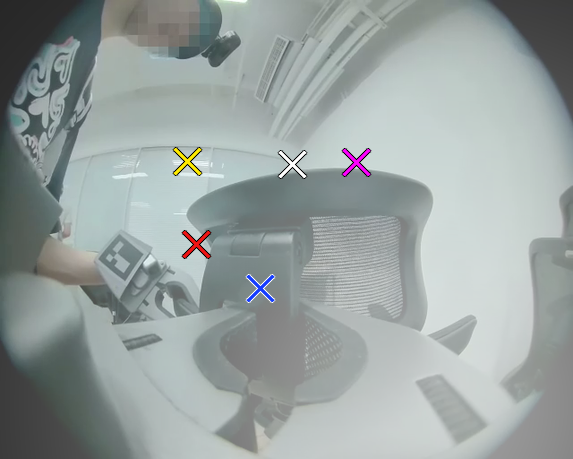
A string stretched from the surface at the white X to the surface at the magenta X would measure 1.15 meters.
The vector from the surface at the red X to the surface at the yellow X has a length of 1.08 meters.
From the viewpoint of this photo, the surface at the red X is 1.42 meters away.
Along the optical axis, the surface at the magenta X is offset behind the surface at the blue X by 1.03 meters.
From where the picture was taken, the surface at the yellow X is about 1.41 meters away.
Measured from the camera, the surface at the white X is 2.03 meters away.
